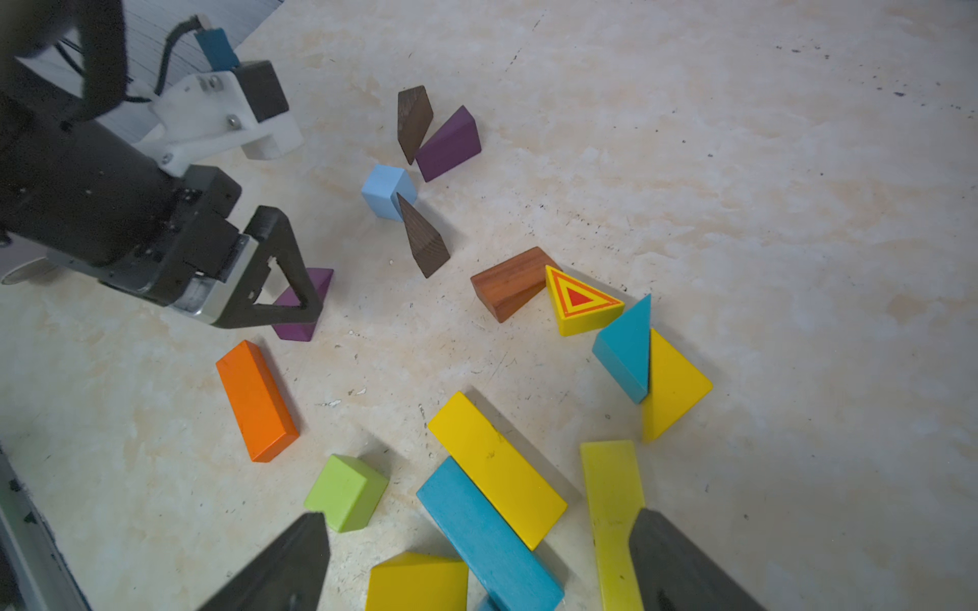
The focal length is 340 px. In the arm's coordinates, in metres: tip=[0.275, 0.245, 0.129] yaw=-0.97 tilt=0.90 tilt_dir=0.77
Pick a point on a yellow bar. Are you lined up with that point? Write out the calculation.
Yellow bar: at (494, 469)
Going straight down, the gripper lands at: (521, 506)
Gap right in the picture: about -0.015 m
Gap up in the picture: about 0.017 m
Picture right, in the arm's axes = (cos(yaw), sin(yaw)) = (cos(-0.97), sin(-0.97)) = (0.565, -0.825)
Picture up, in the arm's axes = (-sin(yaw), cos(yaw)) = (0.825, 0.565)
Move = gap right * picture right + gap up * picture up = -0.015 * (0.565, -0.825) + 0.017 * (0.825, 0.565) = (0.006, 0.022) m
New position = tip + move = (0.275, 0.245) + (0.006, 0.022) = (0.281, 0.267) m
Length of the move = sqrt(0.006^2 + 0.022^2) = 0.023 m
Lined up (within 0.02 m)? 0.023 >= 0.02, so no
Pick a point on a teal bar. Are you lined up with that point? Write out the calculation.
Teal bar: at (487, 533)
Going straight down, the gripper lands at: (521, 506)
Gap right in the picture: about -0.019 m
Gap up in the picture: about -0.012 m
Picture right, in the arm's axes = (cos(yaw), sin(yaw)) = (cos(-0.97), sin(-0.97)) = (0.565, -0.825)
Picture up, in the arm's axes = (-sin(yaw), cos(yaw)) = (0.825, 0.565)
Move = gap right * picture right + gap up * picture up = -0.019 * (0.565, -0.825) + (-0.012) * (0.825, 0.565) = (-0.021, 0.009) m
New position = tip + move = (0.275, 0.245) + (-0.021, 0.009) = (0.254, 0.254) m
Length of the move = sqrt((-0.021)^2 + 0.009^2) = 0.023 m
Lined up (within 0.02 m)? 0.023 >= 0.02, so no
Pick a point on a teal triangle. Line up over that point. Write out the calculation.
Teal triangle: at (627, 349)
Going straight down, the gripper lands at: (521, 506)
Gap right in the picture: about 0.063 m
Gap up in the picture: about 0.076 m
Picture right, in the arm's axes = (cos(yaw), sin(yaw)) = (cos(-0.97), sin(-0.97)) = (0.565, -0.825)
Picture up, in the arm's axes = (-sin(yaw), cos(yaw)) = (0.825, 0.565)
Move = gap right * picture right + gap up * picture up = 0.063 * (0.565, -0.825) + 0.076 * (0.825, 0.565) = (0.098, -0.009) m
New position = tip + move = (0.275, 0.245) + (0.098, -0.009) = (0.373, 0.236) m
Length of the move = sqrt(0.098^2 + (-0.009)^2) = 0.098 m
Already lined up (within 0.02 m)? 0.098 >= 0.02, so no
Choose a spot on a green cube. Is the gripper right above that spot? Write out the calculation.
Green cube: at (347, 492)
Going straight down, the gripper lands at: (521, 506)
Gap right in the picture: about -0.097 m
Gap up in the picture: about 0.006 m
Picture right, in the arm's axes = (cos(yaw), sin(yaw)) = (cos(-0.97), sin(-0.97)) = (0.565, -0.825)
Picture up, in the arm's axes = (-sin(yaw), cos(yaw)) = (0.825, 0.565)
Move = gap right * picture right + gap up * picture up = -0.097 * (0.565, -0.825) + 0.006 * (0.825, 0.565) = (-0.050, 0.083) m
New position = tip + move = (0.275, 0.245) + (-0.050, 0.083) = (0.225, 0.328) m
Length of the move = sqrt((-0.050)^2 + 0.083^2) = 0.097 m
Lined up (within 0.02 m)? 0.097 >= 0.02, so no
